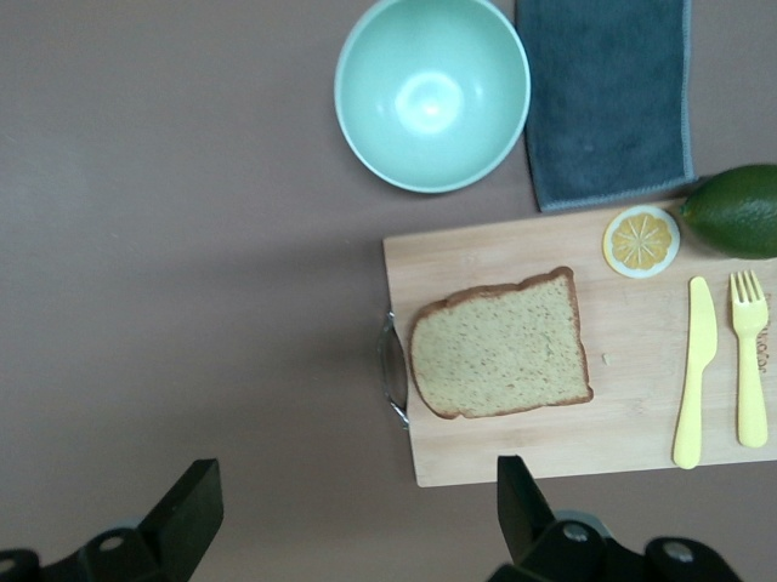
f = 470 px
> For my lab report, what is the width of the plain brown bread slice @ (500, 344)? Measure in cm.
14.0
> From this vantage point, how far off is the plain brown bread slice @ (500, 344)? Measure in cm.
38.7
